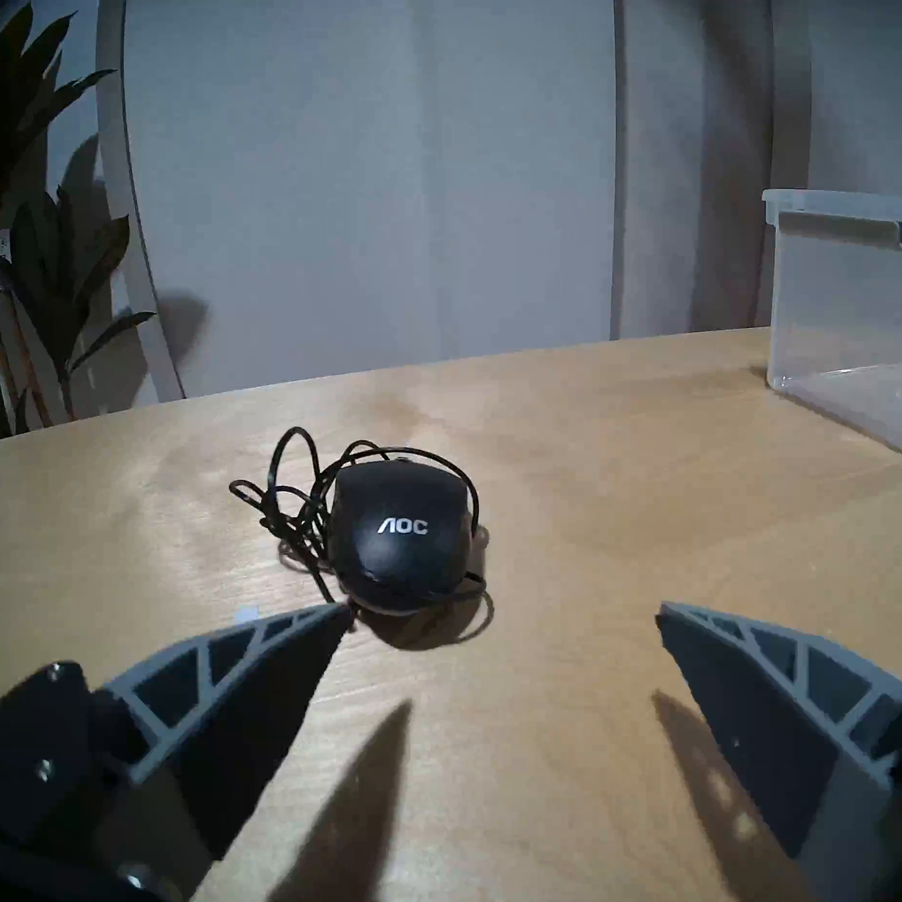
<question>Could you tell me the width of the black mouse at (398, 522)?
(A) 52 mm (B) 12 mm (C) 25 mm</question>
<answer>(A)</answer>
